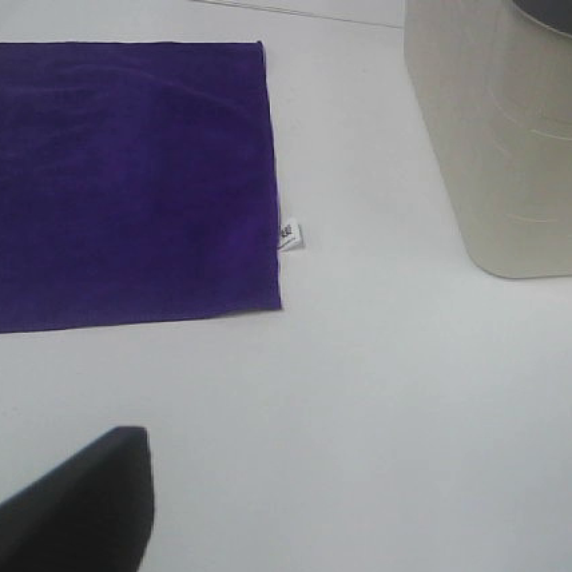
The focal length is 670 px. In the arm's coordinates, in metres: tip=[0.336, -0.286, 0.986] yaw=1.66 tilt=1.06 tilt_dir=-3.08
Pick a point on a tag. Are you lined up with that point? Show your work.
Tag: pixel (290, 234)
Where the gripper would land if lowered vertically: below the image
Error right in the image ≈ -0.041 m
Error up in the image ≈ 0.289 m
Image right, in the arm's axes = (cos(yaw), sin(yaw)) = (cos(1.66), sin(1.66)) = (-0.089, 0.996)
Image up, in the arm's axes = (-sin(yaw), cos(yaw)) = (-0.996, -0.089)
Move = error right × image right + error up × image up = -0.041 × (-0.089, 0.996) + 0.289 × (-0.996, -0.089) = (-0.284, -0.067) m
Target = tip + move = (0.336, -0.286) + (-0.284, -0.067) = (0.052, -0.353) m
Length of the move = √((-0.284)² + (-0.067)²) = 0.292 m
Lined up (within 0.02 m)? 0.292 ≥ 0.02, so no
